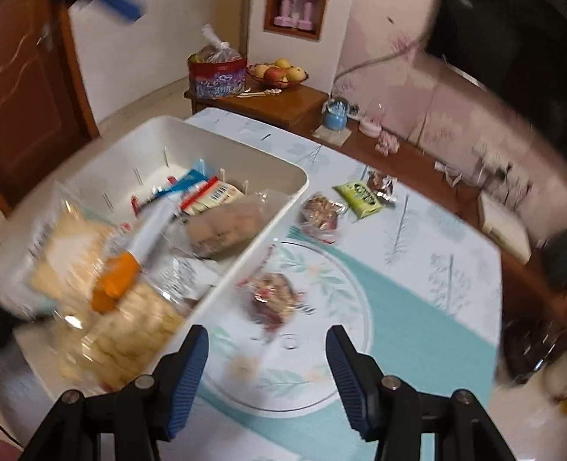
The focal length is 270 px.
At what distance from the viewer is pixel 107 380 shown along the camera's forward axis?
13.6 cm

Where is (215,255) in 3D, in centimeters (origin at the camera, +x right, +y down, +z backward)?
(-6.4, 2.3, -24.5)

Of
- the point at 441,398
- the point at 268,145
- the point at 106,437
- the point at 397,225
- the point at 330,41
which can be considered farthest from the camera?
the point at 330,41

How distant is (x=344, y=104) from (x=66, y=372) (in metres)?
1.18

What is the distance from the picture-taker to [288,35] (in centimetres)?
98.7

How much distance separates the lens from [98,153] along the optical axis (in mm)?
1418

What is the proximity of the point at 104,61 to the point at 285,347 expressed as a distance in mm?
2099

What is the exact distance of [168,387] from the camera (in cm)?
6.7

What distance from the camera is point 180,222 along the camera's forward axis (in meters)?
0.23

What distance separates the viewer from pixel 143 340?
164 millimetres

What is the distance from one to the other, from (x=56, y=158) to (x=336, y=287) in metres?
2.07

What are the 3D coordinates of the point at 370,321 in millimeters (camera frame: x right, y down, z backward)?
(100, 100, -275)

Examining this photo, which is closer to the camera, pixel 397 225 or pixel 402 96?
pixel 397 225

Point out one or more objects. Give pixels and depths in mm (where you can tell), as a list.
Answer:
- bin [223,154]: 322 mm
- clear nut packet [272,297]
- green packet [359,197]: 371 mm
- brown packet [383,184]: 404 mm

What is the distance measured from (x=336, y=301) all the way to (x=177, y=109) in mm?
2036

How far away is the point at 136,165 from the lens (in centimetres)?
33.4

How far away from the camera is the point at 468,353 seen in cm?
25.9

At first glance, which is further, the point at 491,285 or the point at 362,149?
the point at 362,149
